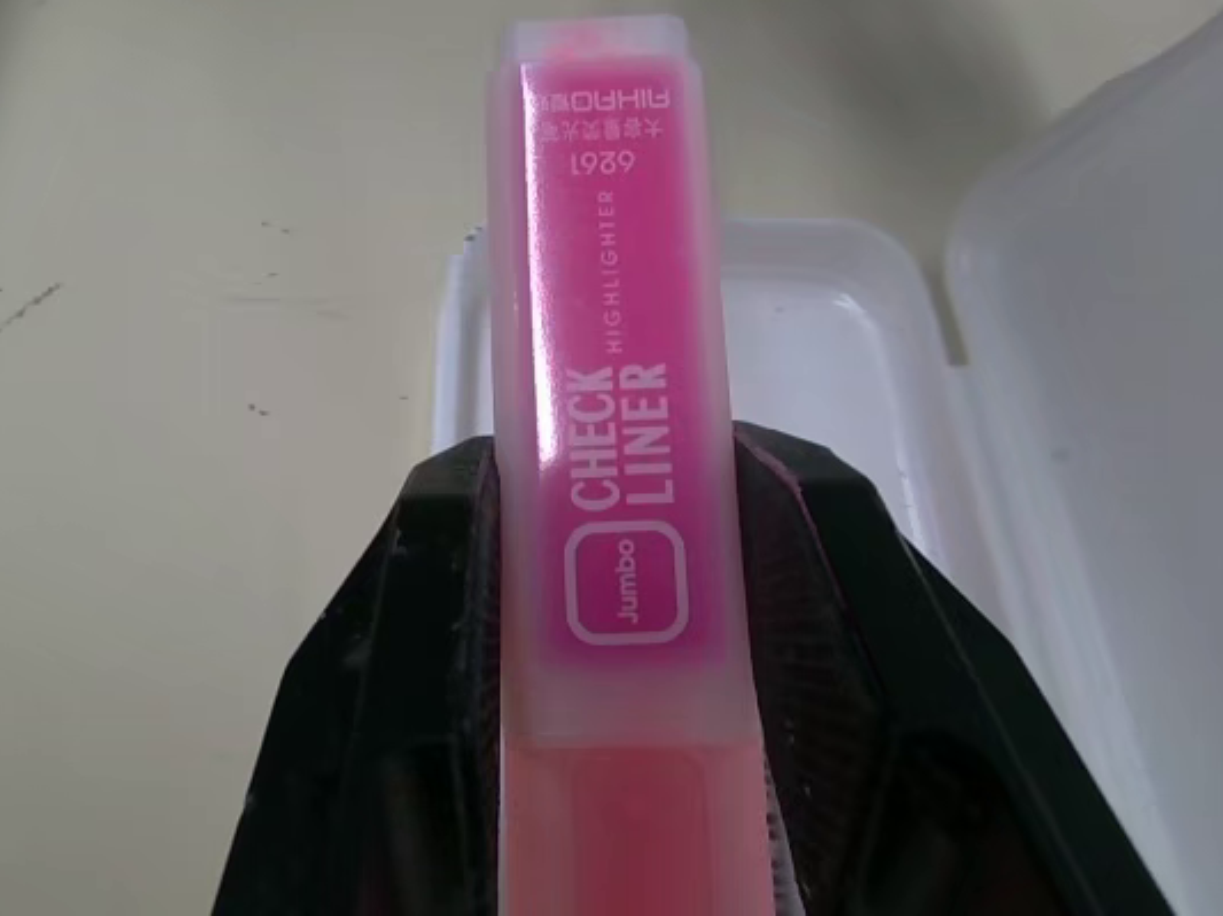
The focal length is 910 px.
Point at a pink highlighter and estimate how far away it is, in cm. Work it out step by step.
Location: (636, 761)
Edges: (501, 470), (733, 465)
Apparent size = sqrt((733 - 501)^2 + (470 - 465)^2) = 232 px
Real size ≈ 2.3 cm
Distance from the camera = focal length * real size / apparent size = 910 * 2.3 / 232 = 9.0 cm
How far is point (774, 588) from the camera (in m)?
0.080
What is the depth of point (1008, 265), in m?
0.156
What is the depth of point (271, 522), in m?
0.146
